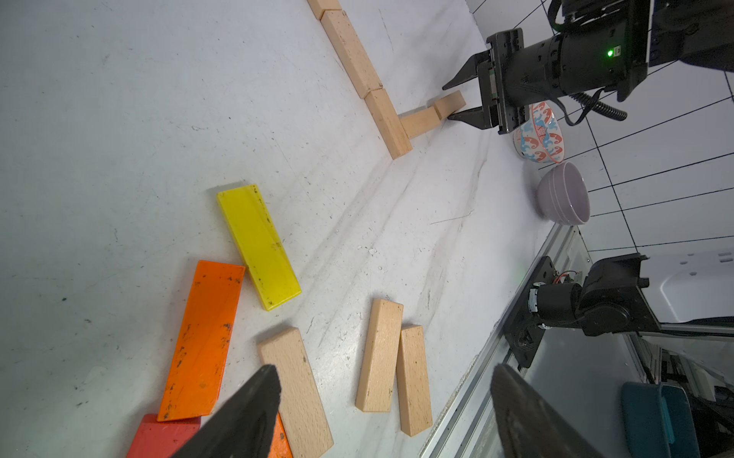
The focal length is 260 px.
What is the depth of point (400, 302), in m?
0.277
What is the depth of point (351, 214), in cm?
26.2
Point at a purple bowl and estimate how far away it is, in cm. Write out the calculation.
Position in the image: (564, 194)
Edges: (555, 166), (567, 225)
Size in pixels = √((567 − 555)² + (225 − 166)²) = 60 px
Real size ≈ 10.4 cm
Depth = focal length × real size / size in pixels = 260 × 10.4 / 60 = 45.1 cm
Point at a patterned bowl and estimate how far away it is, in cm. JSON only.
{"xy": [540, 134], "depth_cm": 48.9}
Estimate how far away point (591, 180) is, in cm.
56.2
